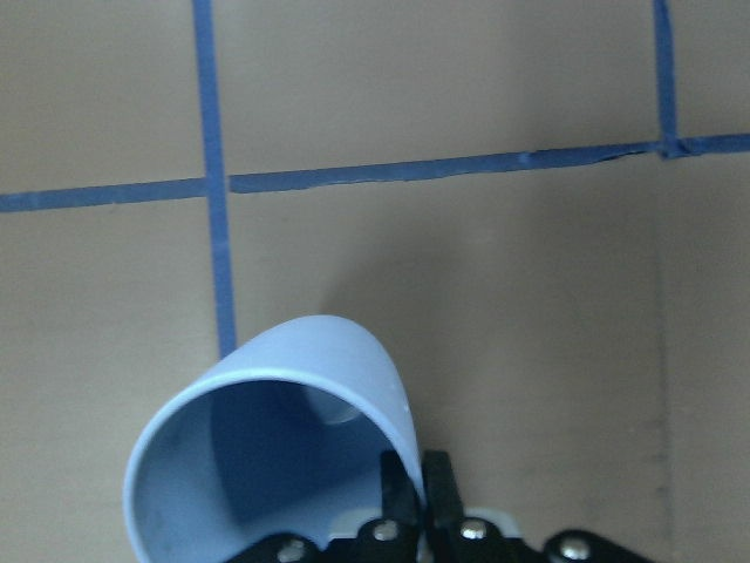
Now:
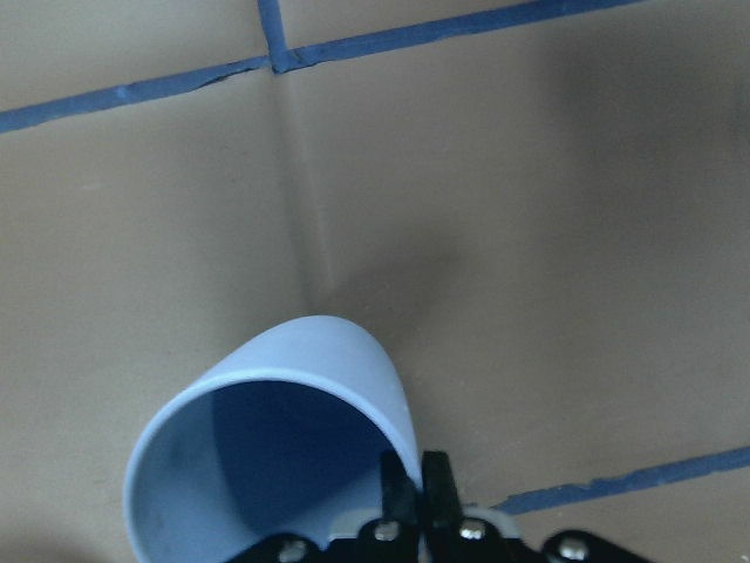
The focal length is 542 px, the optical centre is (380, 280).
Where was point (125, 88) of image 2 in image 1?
[528, 155]
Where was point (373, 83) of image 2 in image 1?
out of view
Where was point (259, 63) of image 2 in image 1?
[652, 148]
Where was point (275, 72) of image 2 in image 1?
[665, 156]
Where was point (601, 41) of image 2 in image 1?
out of view
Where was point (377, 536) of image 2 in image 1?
on the gripper
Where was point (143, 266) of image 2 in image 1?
[521, 318]
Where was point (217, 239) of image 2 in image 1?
[591, 302]
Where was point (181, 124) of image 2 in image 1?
[573, 194]
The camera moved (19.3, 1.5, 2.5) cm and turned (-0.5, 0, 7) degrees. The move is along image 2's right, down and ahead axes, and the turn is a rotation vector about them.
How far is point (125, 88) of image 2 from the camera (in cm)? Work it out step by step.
In image 1: (528, 155)
Lens distortion: small
Without the rotation = (528, 155) rotated by (0.5, 0, -7) degrees = (512, 133)
Shift in x = 512 − 125 = 387 px
Pixels from centre = 512 − 380 = 132 px
Depth = (focal length × move right − pixels from centre × move ahead) / shift = (542 × 19.3 − 132 × 2.5) / 387 = (10460.6 − 330) / 387 = 10130.6 / 387 = 26.2 cm
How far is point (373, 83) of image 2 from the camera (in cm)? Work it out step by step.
In image 1: out of view, so can't triangulate
Depth by eye ≈ 26.3 cm
